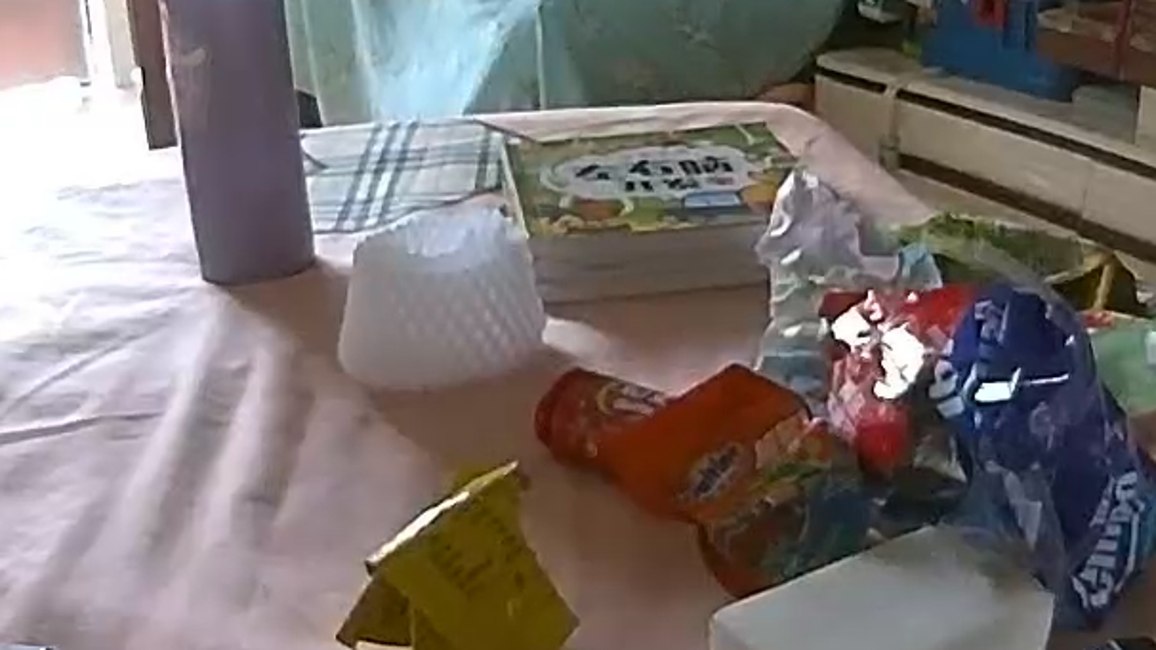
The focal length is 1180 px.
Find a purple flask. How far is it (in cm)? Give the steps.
Location: (231, 92)
Edge pixels: (170, 96), (292, 81)
Span in the image = sqrt((292 - 170)^2 + (96 - 81)^2) = 123 px
True span: about 6.1 cm
Depth = focal length * true span / span in the image = 1180 * 6.1 / 123 = 58.5 cm
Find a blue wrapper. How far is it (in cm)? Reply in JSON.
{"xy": [1065, 464], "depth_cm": 27.4}
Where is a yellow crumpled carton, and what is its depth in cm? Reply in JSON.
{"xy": [458, 603], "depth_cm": 28.1}
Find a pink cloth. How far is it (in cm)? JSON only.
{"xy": [283, 431], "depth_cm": 43.0}
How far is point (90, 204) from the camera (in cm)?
71.7
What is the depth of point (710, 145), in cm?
65.7
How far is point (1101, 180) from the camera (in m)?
1.388
